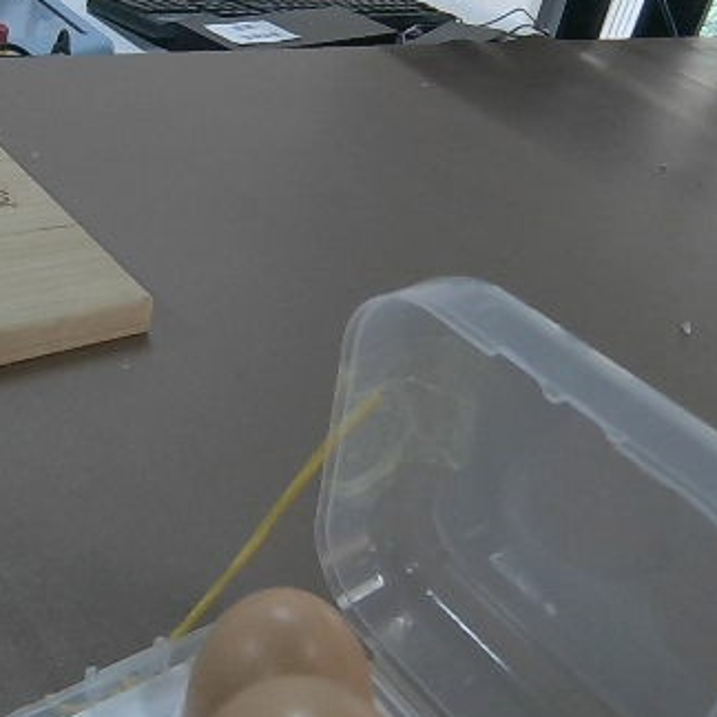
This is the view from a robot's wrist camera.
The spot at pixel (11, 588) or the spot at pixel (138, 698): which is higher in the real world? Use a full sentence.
The one that's higher is the spot at pixel (138, 698).
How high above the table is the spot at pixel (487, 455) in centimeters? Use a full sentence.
Measured up from the table, the spot at pixel (487, 455) is at 6.8 cm.
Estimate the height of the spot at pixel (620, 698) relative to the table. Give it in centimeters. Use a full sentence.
Measured up from the table, the spot at pixel (620, 698) is at 1.6 cm.
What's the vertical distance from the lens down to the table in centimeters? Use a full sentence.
The lens's height over the table is 22.9 cm.
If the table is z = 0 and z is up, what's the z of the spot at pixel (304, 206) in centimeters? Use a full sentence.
The spot at pixel (304, 206) is 0.0 cm above the table.
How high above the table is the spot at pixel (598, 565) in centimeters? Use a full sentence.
Relative to the table, the height of the spot at pixel (598, 565) is 5.0 cm.
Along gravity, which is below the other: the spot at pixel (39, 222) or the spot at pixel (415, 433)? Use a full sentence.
The one that's lower is the spot at pixel (39, 222).
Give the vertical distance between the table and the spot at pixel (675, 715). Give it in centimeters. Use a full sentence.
The spot at pixel (675, 715) is 2.2 cm above the table.
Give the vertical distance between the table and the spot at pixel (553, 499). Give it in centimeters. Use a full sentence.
Relative to the table, the height of the spot at pixel (553, 499) is 6.3 cm.
